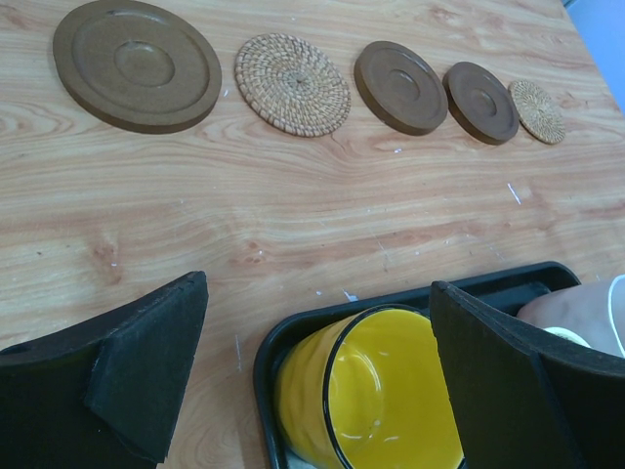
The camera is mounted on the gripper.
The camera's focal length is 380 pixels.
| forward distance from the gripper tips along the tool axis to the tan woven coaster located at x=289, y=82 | 23.2 centimeters |
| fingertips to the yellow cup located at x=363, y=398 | 14.0 centimeters |
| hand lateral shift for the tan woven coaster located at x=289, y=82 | left 3.0 centimeters |
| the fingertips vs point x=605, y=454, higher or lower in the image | higher |
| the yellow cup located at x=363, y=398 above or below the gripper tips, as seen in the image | below |
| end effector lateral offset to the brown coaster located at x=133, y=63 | left 13.6 centimeters |
